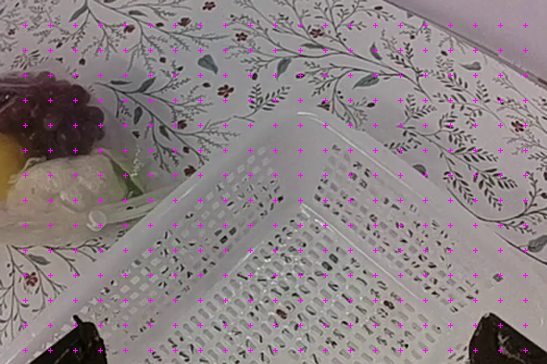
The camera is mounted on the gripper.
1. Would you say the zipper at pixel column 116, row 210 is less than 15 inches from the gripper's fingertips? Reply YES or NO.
YES
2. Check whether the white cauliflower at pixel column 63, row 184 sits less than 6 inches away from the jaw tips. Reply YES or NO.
NO
